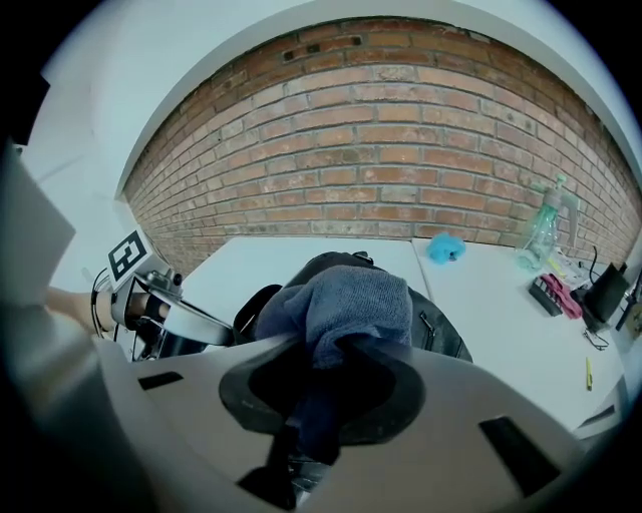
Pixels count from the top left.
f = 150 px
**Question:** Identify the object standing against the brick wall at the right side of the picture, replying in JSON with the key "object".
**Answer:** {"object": "clear spray bottle with a green tint"}

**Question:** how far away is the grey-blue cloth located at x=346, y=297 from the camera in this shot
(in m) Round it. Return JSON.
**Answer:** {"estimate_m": 0.09}

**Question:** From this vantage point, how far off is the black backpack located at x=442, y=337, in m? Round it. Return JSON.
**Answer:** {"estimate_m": 0.15}

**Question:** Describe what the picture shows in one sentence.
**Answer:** A wide-angle gripper view shows a grey-blue cloth over a black bag on a white table by a brick wall, with a spray bottle, a blue crumpled item and other small objects to the right, and someone's arm with another device on the left.

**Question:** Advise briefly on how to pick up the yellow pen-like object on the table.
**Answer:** Pinch it gently across its middle.

